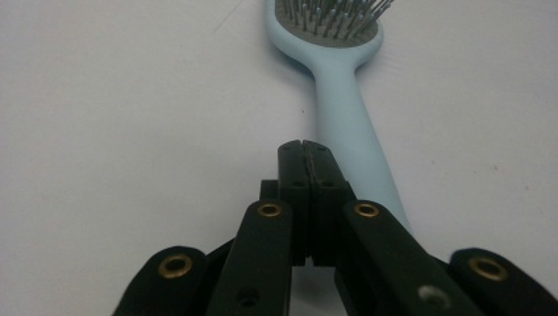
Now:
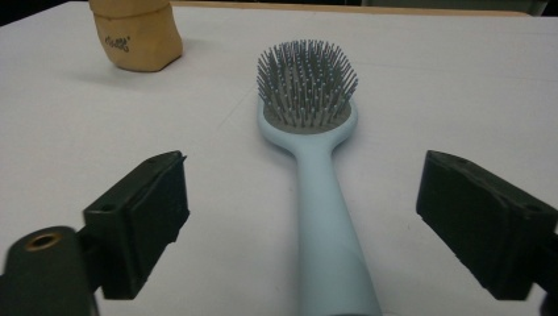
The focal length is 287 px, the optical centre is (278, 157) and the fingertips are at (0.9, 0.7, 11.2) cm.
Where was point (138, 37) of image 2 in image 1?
out of view
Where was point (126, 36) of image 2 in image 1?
out of view
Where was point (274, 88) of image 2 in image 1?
out of view
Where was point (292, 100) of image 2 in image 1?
[316, 2]
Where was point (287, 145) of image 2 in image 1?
[303, 56]
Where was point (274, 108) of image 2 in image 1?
[291, 9]
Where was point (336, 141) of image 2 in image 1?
[360, 60]
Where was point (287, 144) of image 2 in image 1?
[303, 55]
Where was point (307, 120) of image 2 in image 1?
[330, 30]
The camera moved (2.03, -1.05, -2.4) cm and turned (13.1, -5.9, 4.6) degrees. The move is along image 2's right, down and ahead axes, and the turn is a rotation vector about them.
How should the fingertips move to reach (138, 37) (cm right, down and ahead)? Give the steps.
Match in image 1: out of view, so can't triangulate
Depth by eye ≈ 28.2 cm
Right of the camera = (x − centre x) × depth / focal length = (138 − 278) × 28.2 / 287 = -13.8 cm
Down from the camera = (y − centre y) × depth / focal length = (37 − 157) × 28.2 / 287 = -11.8 cm
From the fingertips = (right, down, depth) − fingertips = (-13.8, -11.8, 28.2) − (0.9, 0.7, 11.2) = (-14.7, -12.5, 17.0) cm
If I closed now, would that point be between the fingertips? no
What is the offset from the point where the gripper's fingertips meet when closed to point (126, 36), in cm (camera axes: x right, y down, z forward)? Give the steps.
Match in image 1: out of view, so can't triangulate
Depth by eye ≈ 28.0 cm
Right of the camera ≈ -14.9 cm
Down from the camera ≈ -12.0 cm
From the fingertips = (right, down, depth) − fingertips = (-14.9, -12.0, 28.0) − (0.9, 0.7, 11.2) = (-15.8, -12.7, 16.8) cm
If I closed now, would that point be between the fingertips? no
